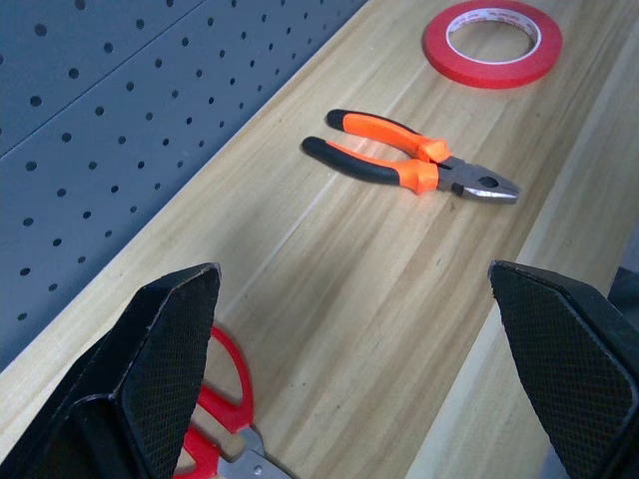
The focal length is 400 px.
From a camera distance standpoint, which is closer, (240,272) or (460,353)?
(460,353)

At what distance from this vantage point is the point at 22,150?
0.213 meters

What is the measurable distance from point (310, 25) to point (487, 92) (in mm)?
172

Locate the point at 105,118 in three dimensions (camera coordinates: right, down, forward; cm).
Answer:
(-13.1, -7.6, 24.3)

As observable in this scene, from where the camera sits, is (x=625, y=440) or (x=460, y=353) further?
(x=460, y=353)

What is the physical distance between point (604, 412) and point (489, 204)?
0.761ft

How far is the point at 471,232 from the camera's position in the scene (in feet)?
0.865

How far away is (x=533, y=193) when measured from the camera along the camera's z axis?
0.275 meters

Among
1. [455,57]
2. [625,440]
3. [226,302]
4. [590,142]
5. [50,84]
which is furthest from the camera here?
[455,57]

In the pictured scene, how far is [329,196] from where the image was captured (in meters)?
0.294

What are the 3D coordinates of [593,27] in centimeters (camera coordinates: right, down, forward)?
(26.0, -19.9, 36.1)

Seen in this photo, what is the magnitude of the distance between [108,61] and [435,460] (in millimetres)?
285

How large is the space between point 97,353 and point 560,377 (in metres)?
0.081

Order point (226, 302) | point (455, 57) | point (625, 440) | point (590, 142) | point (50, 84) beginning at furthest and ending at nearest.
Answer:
point (455, 57) > point (590, 142) > point (226, 302) > point (50, 84) > point (625, 440)

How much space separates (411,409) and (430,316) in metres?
0.055

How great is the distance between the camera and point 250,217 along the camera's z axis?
295 millimetres

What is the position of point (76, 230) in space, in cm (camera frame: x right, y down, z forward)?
(-16.1, -0.7, 26.4)

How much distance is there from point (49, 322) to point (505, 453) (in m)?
0.301

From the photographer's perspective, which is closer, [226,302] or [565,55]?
[226,302]

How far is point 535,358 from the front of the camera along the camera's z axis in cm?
8.0

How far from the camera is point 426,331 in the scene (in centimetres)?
23.2

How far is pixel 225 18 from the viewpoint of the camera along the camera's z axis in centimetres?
28.3

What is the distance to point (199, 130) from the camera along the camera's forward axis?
31.4cm
